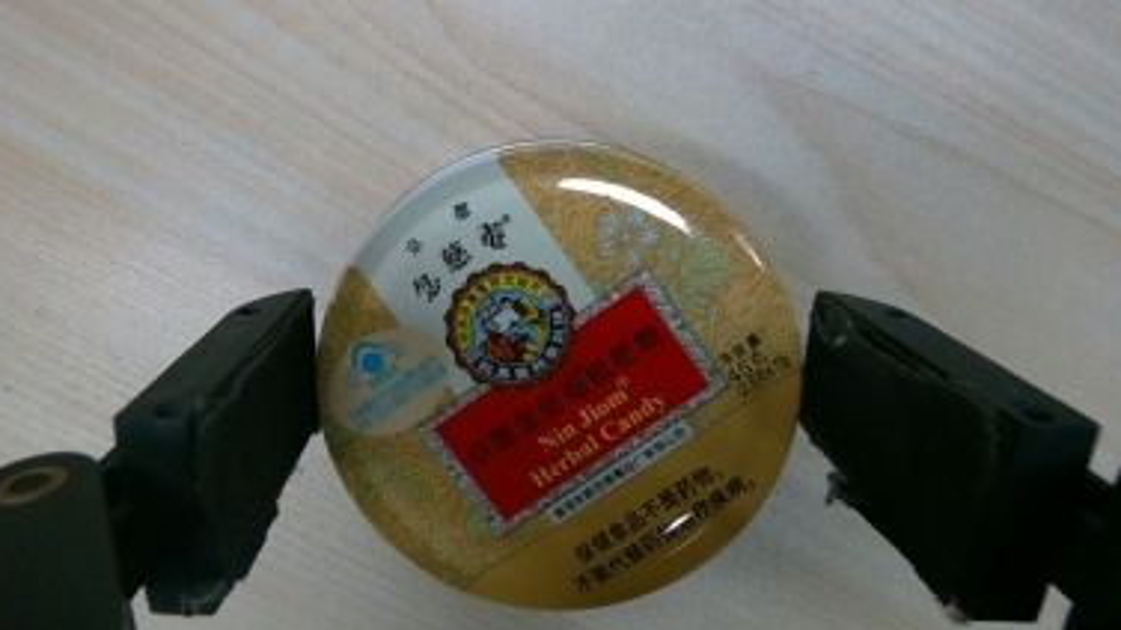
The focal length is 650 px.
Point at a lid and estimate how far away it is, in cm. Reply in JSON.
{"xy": [560, 349], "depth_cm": 9.1}
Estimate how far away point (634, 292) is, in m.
0.090
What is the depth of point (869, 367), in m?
0.074
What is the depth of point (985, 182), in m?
0.108
